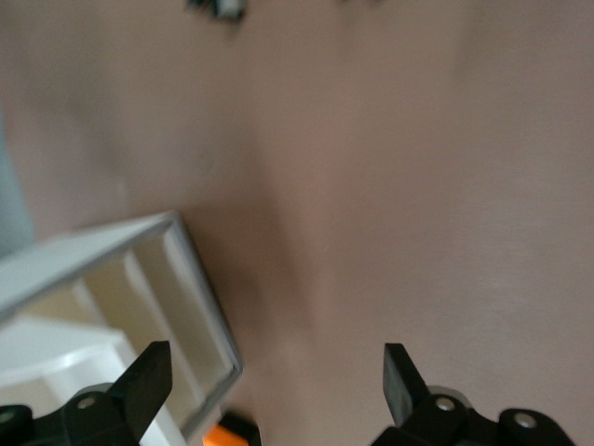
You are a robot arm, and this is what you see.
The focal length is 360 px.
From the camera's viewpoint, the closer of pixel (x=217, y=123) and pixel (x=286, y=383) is pixel (x=217, y=123).
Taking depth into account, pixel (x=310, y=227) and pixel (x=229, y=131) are 14 centimeters apart.
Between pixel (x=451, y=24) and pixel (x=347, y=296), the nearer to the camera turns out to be pixel (x=451, y=24).
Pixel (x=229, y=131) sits 41 centimeters from the camera.
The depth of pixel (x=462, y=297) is 34 centimeters.
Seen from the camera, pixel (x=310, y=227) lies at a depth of 40 centimeters.
